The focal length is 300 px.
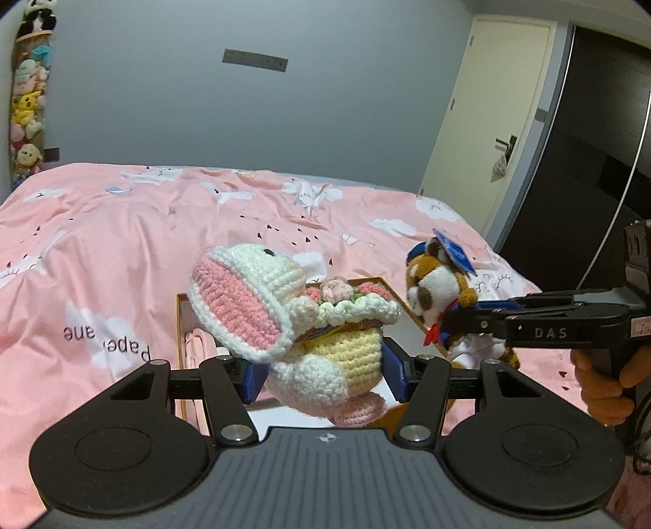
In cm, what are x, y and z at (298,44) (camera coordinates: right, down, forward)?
(-19.7, -152.0, 161.1)

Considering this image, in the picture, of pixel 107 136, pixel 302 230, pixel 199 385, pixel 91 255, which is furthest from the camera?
pixel 107 136

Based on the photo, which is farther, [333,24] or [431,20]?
[431,20]

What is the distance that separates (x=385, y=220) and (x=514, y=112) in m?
1.780

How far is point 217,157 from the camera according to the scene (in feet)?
6.058

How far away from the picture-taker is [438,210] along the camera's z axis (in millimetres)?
1151

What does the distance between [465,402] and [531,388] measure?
1.115ft

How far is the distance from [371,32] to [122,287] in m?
2.321

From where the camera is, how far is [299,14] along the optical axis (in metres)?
1.477

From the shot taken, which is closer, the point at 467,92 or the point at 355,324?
the point at 355,324

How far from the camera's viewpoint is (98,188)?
63.4 centimetres

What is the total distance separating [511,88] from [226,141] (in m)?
2.178

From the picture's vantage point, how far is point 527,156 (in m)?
1.723

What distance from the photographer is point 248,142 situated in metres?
1.886

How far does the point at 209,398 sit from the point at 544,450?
85 millimetres

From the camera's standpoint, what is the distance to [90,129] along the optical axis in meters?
1.333

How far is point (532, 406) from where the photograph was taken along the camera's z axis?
60 millimetres

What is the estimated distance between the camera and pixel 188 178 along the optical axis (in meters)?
0.778

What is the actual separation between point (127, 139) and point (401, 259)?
6.022 feet

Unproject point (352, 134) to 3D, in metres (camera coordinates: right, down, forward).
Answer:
(0.189, -1.052, 2.156)

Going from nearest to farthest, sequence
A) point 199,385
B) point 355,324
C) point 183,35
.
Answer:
point 199,385, point 355,324, point 183,35

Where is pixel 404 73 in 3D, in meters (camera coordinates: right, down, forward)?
(0.612, -1.583, 1.992)

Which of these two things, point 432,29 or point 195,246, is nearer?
point 195,246
